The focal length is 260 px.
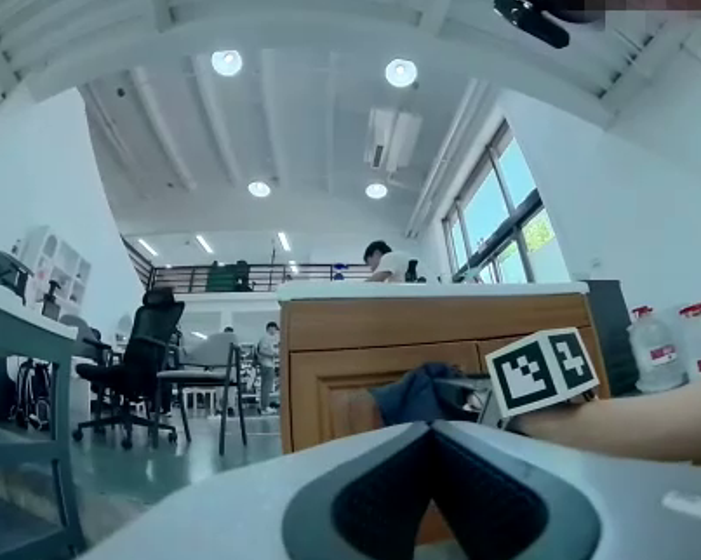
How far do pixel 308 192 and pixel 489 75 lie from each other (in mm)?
6789

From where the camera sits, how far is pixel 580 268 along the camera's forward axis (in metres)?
2.14

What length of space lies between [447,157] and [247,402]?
24.310 feet

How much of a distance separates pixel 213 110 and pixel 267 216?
10.249ft

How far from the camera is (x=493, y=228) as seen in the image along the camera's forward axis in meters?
4.43

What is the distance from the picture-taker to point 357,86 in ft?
15.72

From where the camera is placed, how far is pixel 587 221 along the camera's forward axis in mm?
2040

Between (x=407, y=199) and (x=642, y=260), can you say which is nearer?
(x=642, y=260)

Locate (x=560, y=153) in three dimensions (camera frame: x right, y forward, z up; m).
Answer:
(2.425, 2.334, 1.609)

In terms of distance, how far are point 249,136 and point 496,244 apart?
644.5 cm

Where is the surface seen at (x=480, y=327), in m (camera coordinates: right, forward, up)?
(0.203, 0.372, -0.076)

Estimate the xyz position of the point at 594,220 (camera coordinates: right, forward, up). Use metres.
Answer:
(2.467, 1.943, 0.688)

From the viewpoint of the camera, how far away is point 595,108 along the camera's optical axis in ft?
4.91

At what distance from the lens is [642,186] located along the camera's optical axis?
52.23 inches

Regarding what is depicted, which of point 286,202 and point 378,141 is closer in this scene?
point 378,141

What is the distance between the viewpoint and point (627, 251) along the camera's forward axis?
155.3 cm

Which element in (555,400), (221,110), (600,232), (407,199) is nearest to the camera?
(555,400)

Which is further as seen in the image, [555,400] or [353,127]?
[353,127]

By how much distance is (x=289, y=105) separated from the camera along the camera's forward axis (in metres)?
5.47

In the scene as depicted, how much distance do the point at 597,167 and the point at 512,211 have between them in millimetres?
1942

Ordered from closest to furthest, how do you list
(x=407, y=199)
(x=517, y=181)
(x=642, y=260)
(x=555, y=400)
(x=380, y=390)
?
(x=555, y=400) < (x=380, y=390) < (x=642, y=260) < (x=517, y=181) < (x=407, y=199)

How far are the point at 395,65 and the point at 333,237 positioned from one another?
4.69 meters

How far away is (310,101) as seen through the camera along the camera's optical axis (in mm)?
5364
